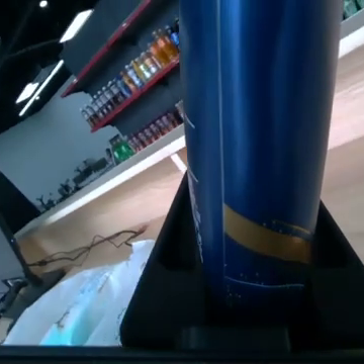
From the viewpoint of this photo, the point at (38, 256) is five feet away.
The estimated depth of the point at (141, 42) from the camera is eight feet.
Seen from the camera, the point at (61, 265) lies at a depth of four feet.
